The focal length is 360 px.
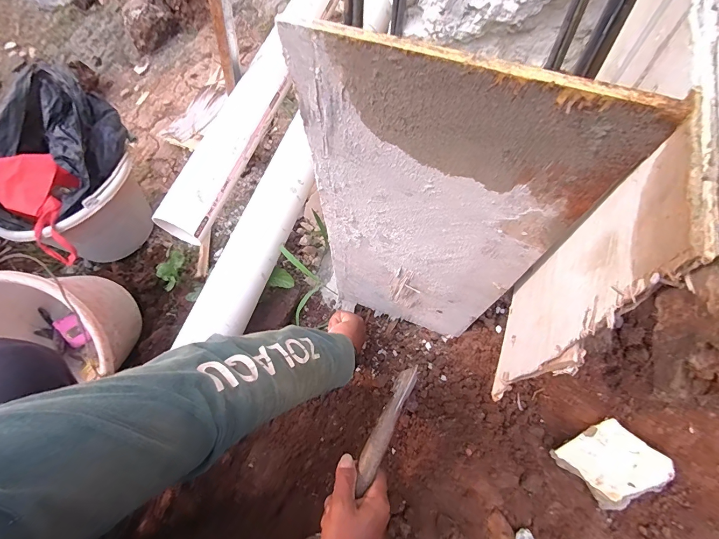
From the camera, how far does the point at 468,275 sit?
375mm

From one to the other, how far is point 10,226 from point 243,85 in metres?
0.517

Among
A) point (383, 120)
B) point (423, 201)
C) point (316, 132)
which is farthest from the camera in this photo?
point (423, 201)

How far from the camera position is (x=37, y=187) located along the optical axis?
672 millimetres

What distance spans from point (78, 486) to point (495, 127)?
0.891 ft

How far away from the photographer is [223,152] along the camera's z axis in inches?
25.88

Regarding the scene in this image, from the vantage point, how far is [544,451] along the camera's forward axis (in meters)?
0.474

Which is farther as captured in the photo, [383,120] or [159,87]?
[159,87]

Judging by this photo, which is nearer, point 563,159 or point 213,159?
point 563,159

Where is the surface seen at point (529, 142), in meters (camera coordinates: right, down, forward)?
(0.093, -0.069, 0.198)

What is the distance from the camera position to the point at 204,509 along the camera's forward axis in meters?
0.530

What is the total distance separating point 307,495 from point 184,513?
0.190 metres

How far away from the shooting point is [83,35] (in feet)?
3.980

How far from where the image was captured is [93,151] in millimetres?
687

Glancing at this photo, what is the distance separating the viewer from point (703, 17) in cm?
17.4

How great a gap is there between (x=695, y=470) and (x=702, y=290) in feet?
1.546

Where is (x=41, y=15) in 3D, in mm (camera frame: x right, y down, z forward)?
(-1168, -932, 1291)

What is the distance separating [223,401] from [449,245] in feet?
0.755

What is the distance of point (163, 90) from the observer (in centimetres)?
109.6

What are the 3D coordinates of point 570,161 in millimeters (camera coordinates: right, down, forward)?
(114, -59, 198)

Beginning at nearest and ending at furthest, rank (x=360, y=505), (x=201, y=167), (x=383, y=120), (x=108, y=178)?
(x=383, y=120)
(x=360, y=505)
(x=201, y=167)
(x=108, y=178)

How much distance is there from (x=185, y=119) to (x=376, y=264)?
2.778 feet

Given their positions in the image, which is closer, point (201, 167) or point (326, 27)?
point (326, 27)
